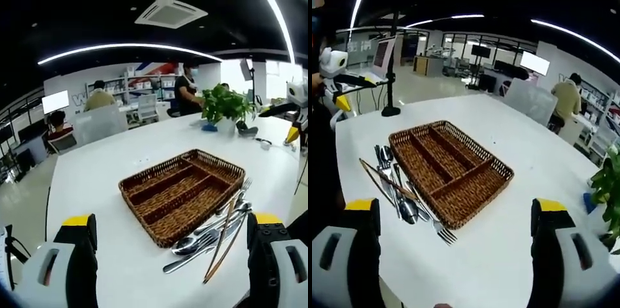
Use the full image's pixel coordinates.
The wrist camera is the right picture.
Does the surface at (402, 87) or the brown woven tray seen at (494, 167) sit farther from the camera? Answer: the surface at (402, 87)
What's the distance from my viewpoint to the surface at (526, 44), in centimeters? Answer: ~354.6 centimeters
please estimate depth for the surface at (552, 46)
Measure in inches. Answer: ~108.3 inches
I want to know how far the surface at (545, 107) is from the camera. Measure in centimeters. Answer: ~96.4 centimeters
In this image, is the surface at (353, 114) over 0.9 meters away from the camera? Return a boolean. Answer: true
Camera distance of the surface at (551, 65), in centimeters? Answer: ~307.8 centimeters
